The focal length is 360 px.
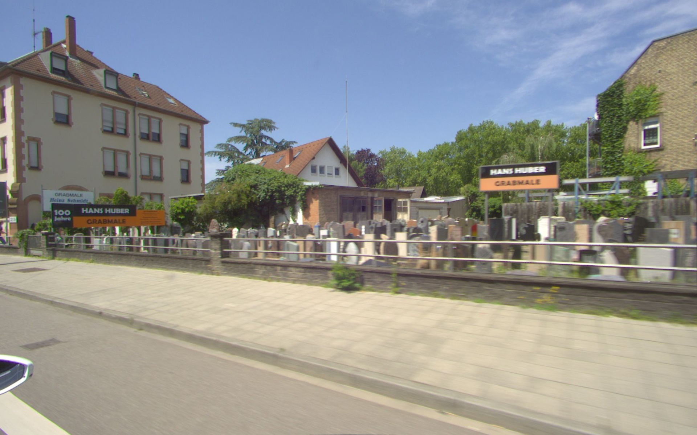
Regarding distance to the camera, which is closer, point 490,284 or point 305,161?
point 490,284

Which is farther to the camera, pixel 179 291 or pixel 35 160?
pixel 35 160

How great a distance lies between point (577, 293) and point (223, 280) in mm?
7004

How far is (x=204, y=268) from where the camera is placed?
30.9 feet

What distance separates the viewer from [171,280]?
8.59 meters

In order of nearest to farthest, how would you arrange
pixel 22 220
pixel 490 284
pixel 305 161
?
pixel 490 284, pixel 22 220, pixel 305 161

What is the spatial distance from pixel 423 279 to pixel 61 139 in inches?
1178

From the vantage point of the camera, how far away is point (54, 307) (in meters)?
6.84

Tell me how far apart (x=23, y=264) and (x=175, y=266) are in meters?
7.20

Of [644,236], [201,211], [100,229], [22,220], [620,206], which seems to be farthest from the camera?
[22,220]

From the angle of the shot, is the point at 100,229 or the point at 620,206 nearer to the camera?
the point at 620,206

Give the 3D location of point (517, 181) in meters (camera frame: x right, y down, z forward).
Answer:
(5.80, -1.41, 12.30)

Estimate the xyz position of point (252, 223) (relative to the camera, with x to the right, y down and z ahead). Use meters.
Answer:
(-6.25, -0.02, 23.16)

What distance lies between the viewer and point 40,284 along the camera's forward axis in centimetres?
864

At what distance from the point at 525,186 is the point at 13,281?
15177mm

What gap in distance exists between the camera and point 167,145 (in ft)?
109

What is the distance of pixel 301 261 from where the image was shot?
929 centimetres

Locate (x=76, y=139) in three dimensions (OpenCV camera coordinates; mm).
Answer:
(-20150, -6014, 26333)

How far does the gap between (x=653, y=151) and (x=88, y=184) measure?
131 ft

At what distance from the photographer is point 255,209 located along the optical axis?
916 inches

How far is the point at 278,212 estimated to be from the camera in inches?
924

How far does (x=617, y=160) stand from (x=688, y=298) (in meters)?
24.7

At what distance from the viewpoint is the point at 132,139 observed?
1197 inches
